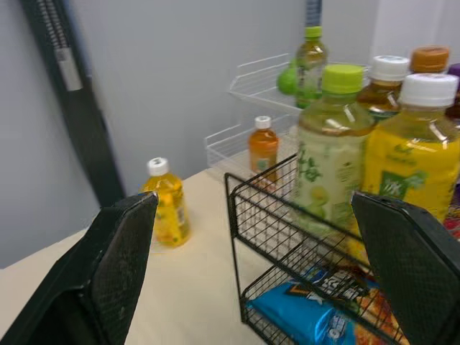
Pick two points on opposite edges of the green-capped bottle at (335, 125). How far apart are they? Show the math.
True size: about 12.8 cm
Edges: (315, 214), (349, 64)
Size in pixels = sqrt((349 - 315)^2 + (214 - 64)^2) = 154 px
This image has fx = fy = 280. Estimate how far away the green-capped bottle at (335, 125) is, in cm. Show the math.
Depth = focal length * true size / size in pixels = 280 * 12.8 / 154 = 23.3 cm
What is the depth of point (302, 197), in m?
0.259
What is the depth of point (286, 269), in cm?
24.3
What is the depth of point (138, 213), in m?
0.081
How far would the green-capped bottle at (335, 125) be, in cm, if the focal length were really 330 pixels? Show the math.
Depth = focal length * true size / size in pixels = 330 * 12.8 / 154 = 27.4 cm
